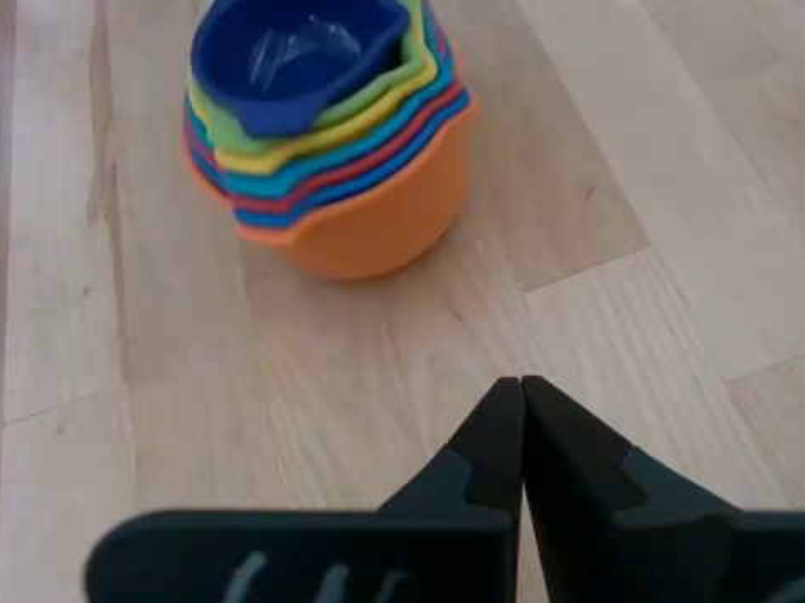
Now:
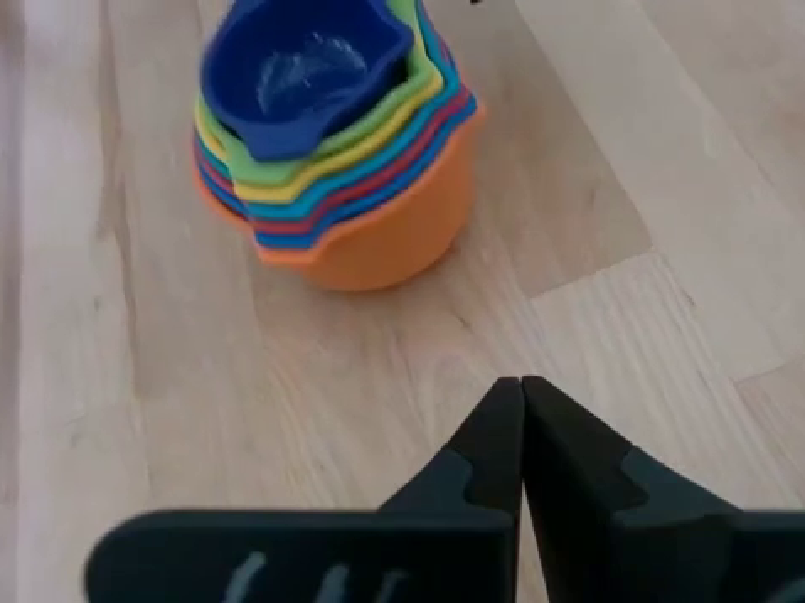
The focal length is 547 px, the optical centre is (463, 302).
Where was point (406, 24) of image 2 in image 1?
[404, 6]
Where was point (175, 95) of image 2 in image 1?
[170, 80]
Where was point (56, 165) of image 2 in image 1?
[46, 148]
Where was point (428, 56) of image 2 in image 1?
[425, 44]
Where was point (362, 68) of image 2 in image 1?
[357, 52]
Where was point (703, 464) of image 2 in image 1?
[693, 463]
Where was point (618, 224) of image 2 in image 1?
[615, 222]
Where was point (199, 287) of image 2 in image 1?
[190, 275]
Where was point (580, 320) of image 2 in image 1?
[574, 318]
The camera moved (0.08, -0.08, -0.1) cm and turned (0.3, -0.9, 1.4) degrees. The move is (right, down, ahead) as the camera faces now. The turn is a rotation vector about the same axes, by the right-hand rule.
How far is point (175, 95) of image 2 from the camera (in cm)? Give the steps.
Same point in image 1: (170, 80)
Lens distortion: small
Corrected for the turn = (170, 80) rotated by (-0.3, 0.9, -1.4) degrees = (176, 92)
Parallax in y = 92 - 95 = -3 px, too small to triangulate
Depth by eye ≈ 24.5 cm
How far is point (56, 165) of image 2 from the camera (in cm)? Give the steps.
Same point in image 1: (46, 148)
Lens distortion: small
Corrected for the turn = (46, 148) rotated by (-0.3, 0.9, -1.4) degrees = (56, 163)
Parallax in y = 163 - 165 = -2 px, too small to triangulate
Depth by eye ≈ 23.8 cm
